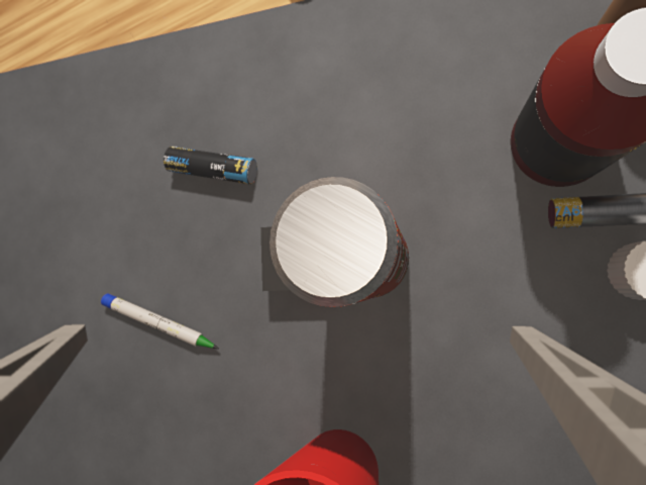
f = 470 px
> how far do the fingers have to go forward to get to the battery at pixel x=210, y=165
About 0.234 m.
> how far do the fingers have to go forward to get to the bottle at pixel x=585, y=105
About 0.115 m.
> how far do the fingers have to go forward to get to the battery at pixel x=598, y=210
About 0.166 m.
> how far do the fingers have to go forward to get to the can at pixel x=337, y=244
About 0.080 m.
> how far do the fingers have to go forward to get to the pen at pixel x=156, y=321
About 0.205 m.
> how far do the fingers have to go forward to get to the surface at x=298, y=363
About 0.181 m.
